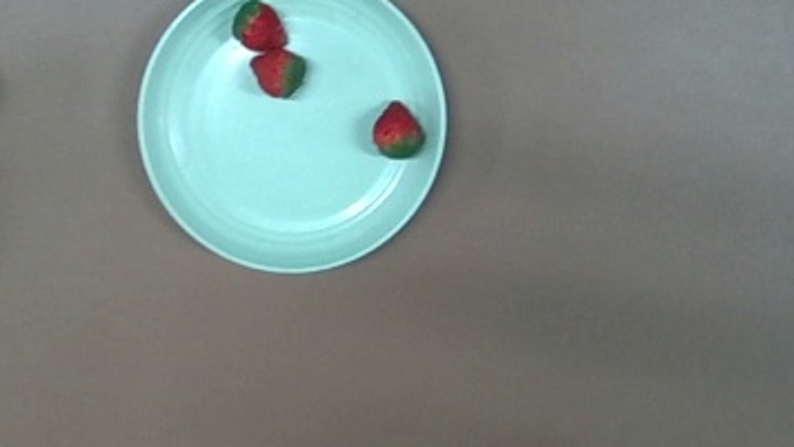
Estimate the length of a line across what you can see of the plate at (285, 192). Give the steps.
Real size ≈ 20.1 cm
Opposite edges: (136, 120), (448, 120)
Size in pixels = 448 - 136 = 312 px
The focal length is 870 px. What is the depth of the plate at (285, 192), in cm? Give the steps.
Distance = focal length · real size / size in pixels = 870 · 20.1 / 312 = 56.0 cm
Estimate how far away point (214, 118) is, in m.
0.574
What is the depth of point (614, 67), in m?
0.569
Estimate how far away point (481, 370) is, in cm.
60.8
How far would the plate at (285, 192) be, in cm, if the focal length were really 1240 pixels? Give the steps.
Distance = focal length · real size / size in pixels = 1240 · 20.1 / 312 = 79.9 cm
